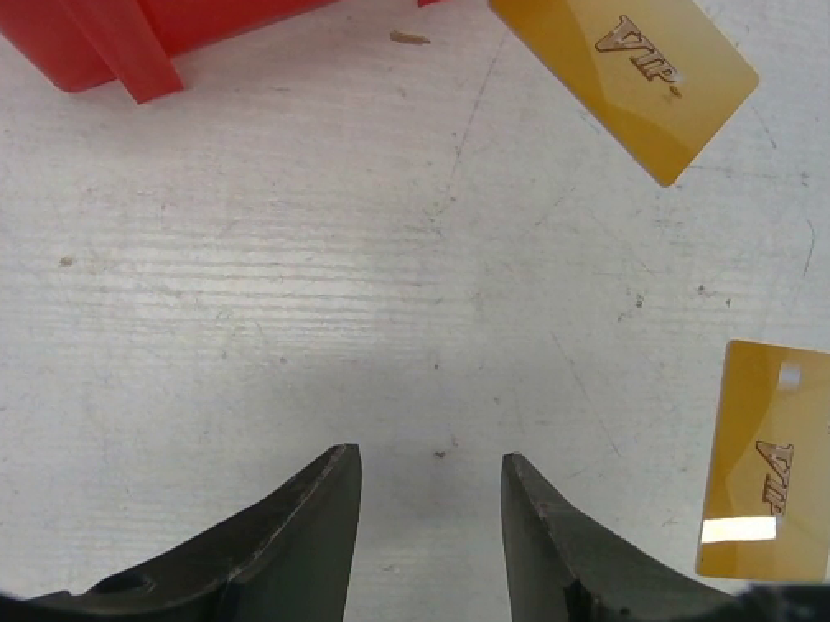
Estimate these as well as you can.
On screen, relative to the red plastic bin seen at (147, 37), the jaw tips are lower.
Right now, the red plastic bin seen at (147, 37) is 12 centimeters from the gripper tips.
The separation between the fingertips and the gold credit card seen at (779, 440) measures 15 centimeters.
